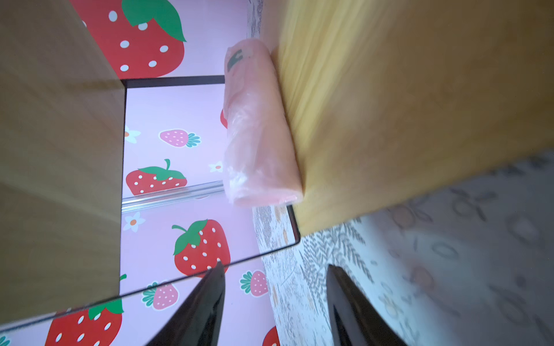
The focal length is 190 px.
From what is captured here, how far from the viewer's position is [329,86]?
107mm

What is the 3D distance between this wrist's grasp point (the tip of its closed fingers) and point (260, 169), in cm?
6.7

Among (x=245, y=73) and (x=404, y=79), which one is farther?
(x=245, y=73)

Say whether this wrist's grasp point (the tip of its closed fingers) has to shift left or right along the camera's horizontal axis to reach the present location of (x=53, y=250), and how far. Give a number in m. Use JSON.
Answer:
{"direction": "left", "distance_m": 0.117}

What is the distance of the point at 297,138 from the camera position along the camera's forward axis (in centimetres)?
16.0

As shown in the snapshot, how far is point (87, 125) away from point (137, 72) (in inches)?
10.67

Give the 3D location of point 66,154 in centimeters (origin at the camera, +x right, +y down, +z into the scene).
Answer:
(-13.1, -0.9, 12.3)

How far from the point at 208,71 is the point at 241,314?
59.6cm

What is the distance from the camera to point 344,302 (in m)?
0.071

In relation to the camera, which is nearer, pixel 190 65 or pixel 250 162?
pixel 250 162

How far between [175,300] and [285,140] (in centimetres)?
61.2

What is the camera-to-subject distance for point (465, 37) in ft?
0.165

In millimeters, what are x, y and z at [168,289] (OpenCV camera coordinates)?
(-303, 324, 561)

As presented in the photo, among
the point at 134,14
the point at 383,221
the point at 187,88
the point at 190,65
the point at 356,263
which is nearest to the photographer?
the point at 383,221

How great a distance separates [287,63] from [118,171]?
17.6 centimetres

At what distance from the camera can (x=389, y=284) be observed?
100 millimetres

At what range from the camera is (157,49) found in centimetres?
33.6

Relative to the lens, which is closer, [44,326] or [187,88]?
[187,88]

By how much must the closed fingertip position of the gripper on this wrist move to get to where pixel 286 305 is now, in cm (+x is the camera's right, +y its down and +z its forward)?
(2.3, 17.3, 24.7)

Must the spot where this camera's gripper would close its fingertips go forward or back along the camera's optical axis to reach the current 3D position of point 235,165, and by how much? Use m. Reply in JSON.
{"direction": "forward", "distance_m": 0.048}

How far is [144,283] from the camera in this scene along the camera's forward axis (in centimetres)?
55.9

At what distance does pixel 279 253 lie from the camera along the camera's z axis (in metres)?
0.335

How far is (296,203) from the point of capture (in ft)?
0.594

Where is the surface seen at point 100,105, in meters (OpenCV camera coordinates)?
(-0.150, -0.052, 0.168)

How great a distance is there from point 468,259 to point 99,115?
246 mm

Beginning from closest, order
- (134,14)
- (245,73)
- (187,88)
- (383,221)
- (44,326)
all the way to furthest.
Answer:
(383,221) → (245,73) → (134,14) → (187,88) → (44,326)

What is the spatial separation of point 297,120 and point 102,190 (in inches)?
6.38
